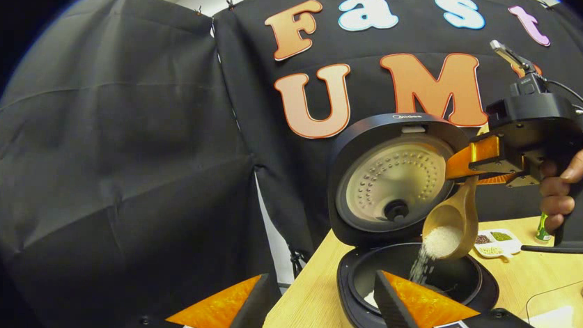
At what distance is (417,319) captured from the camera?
65 mm

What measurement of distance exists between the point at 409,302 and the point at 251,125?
3.394 feet

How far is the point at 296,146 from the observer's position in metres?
0.974

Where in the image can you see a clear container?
(565, 309)

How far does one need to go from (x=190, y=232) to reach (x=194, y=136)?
1.305 feet

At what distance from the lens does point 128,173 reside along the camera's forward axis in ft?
1.694

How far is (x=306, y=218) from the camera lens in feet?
3.662

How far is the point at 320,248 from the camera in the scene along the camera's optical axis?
0.672 meters

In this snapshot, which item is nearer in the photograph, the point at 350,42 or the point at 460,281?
the point at 460,281

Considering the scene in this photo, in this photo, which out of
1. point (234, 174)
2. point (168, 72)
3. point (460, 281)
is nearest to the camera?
point (460, 281)

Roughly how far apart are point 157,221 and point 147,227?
0.045m

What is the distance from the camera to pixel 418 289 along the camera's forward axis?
0.308 ft

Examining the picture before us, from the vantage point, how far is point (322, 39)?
2.532 feet

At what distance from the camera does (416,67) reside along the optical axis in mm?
614

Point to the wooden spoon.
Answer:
[453, 221]

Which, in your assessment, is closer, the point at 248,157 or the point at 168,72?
the point at 168,72

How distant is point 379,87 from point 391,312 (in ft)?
2.559

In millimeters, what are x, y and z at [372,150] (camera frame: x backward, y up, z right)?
(-273, 22, 104)

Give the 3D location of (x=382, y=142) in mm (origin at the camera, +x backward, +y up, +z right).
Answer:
(-263, 33, 114)
